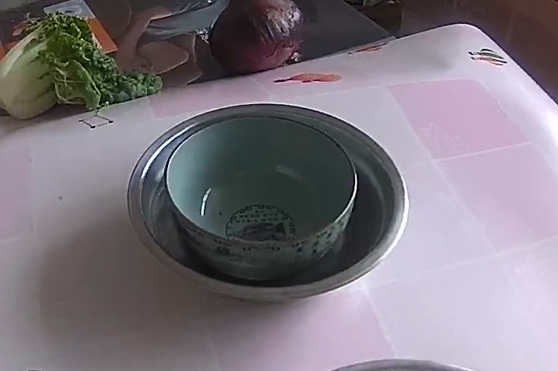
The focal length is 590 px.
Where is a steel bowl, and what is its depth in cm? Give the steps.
Position in the image: (377, 218)
Endpoints: (128, 202), (406, 202)
Span in the image = 406 - 128 = 278 px
Actual span ≈ 16.6 cm
Distance from the camera = focal length * actual span / span in the image = 590 * 16.6 / 278 = 35.2 cm
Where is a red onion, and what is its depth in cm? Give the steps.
Position in the image: (259, 33)
Endpoints: (213, 26), (301, 43)
Span in the image = sqrt((301 - 213)^2 + (43 - 26)^2) = 90 px
Actual span ≈ 9.0 cm
Distance from the camera = focal length * actual span / span in the image = 590 * 9.0 / 90 = 59.0 cm
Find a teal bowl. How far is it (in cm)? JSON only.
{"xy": [259, 193], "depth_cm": 38.7}
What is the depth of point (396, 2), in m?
1.373
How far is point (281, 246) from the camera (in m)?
0.308
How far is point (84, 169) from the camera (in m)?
0.437
